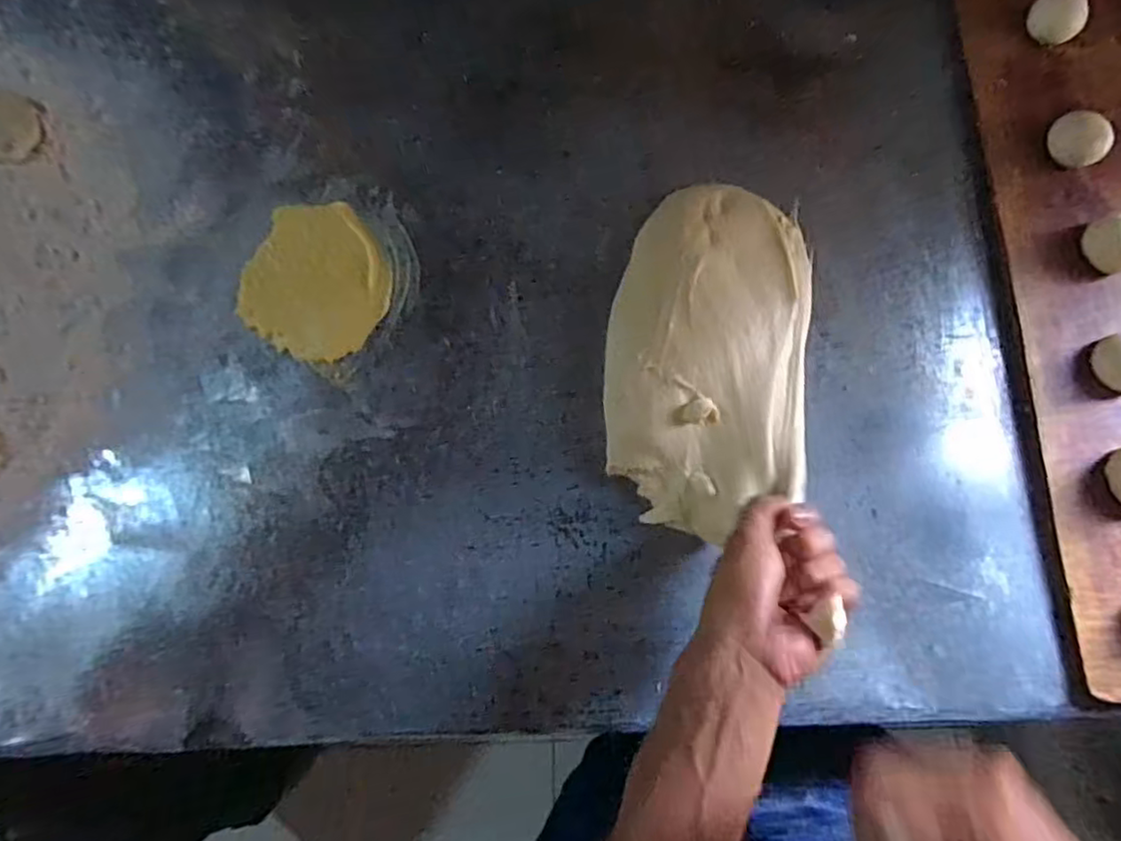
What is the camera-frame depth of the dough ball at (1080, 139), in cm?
51.6
